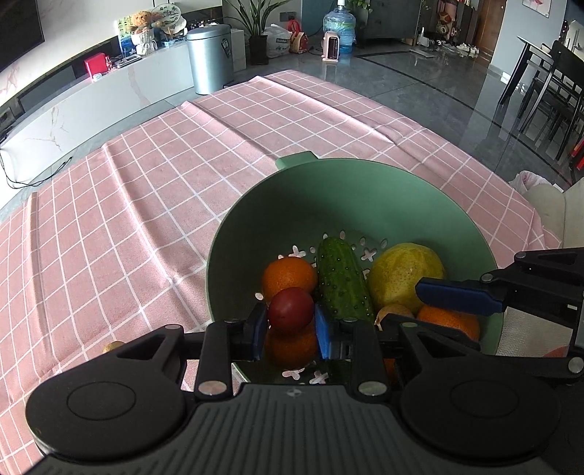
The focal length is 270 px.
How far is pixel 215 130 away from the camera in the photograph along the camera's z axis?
381 millimetres

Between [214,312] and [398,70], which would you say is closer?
[214,312]

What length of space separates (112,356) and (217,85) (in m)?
1.620

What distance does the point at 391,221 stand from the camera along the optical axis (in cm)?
23.6

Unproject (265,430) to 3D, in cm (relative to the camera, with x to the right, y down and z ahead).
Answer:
(-0.6, 3.8, 4.6)

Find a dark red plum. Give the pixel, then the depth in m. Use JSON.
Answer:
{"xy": [291, 310], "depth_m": 0.145}

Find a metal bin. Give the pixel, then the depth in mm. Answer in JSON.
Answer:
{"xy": [210, 59], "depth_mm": 1179}

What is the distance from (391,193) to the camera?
222mm

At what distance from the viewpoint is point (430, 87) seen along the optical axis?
1.634 meters

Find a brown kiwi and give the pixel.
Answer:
[394, 311]

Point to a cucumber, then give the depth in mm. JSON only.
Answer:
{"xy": [341, 277], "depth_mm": 194}

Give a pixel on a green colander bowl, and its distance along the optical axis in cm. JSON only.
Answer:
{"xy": [365, 190], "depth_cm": 22.8}

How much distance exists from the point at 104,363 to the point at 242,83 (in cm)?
57.5

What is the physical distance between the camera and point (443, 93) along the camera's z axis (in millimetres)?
1583

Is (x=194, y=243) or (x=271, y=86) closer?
(x=194, y=243)

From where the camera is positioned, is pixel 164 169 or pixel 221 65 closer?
pixel 164 169

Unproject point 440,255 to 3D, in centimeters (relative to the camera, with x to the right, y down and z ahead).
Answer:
(12.5, 1.0, 20.8)

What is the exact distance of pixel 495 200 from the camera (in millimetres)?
311

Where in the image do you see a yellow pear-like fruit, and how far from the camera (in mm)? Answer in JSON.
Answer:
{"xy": [403, 275], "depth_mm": 178}

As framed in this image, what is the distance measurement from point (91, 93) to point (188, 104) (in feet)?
3.903

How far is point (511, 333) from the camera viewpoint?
0.718 ft

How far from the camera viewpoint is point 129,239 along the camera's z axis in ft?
0.860

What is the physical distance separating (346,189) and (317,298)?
96mm
